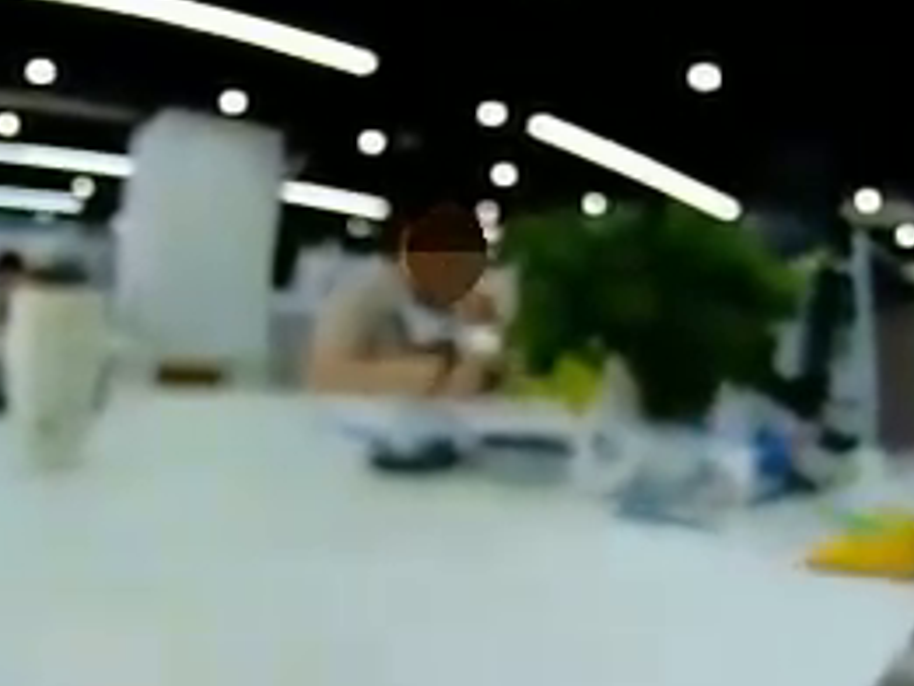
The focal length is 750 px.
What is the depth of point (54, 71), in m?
4.42
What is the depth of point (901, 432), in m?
0.73
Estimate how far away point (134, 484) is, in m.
0.48
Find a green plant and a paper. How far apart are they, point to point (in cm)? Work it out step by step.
Green plant: at (663, 288), depth ≈ 62.0 cm
Paper: at (625, 670), depth ≈ 27.0 cm
Gap in the image plane ≈ 23.9 cm
Depth gap = 62.0 - 27.0 = 35.0 cm
Straight-line distance = sqrt(gap in the image plane^2 + depth gap^2) = sqrt(23.9^2 + 35.0^2) = 42.4 cm
